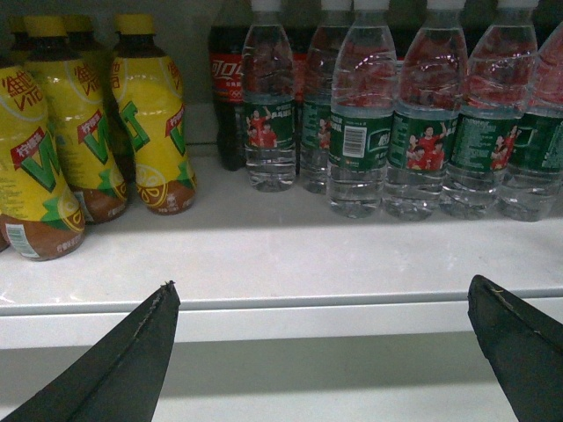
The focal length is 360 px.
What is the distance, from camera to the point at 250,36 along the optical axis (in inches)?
14.95

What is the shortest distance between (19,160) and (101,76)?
12.4cm

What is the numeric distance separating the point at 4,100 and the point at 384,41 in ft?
1.040

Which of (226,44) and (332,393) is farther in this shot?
(332,393)

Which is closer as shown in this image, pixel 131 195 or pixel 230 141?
pixel 131 195

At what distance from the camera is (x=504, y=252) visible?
13.55 inches

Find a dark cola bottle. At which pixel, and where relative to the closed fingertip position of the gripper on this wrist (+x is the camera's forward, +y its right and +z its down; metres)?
[227, 88], offset (0.347, -0.086, -0.190)

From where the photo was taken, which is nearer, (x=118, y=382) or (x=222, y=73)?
(x=118, y=382)

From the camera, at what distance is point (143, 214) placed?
0.409 m

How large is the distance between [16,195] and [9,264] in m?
0.080

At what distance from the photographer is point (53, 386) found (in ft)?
0.211

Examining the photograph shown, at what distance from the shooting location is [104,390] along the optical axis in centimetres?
6.5

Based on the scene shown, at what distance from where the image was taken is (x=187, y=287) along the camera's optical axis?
1.006 ft

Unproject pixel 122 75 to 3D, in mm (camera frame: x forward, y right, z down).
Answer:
(325, -154, -135)

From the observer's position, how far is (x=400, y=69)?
13.32 inches

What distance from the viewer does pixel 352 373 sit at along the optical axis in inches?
19.46

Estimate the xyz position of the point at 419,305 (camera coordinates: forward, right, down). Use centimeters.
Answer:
(29.5, 10.9, 7.2)

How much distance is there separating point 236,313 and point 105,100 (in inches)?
10.22
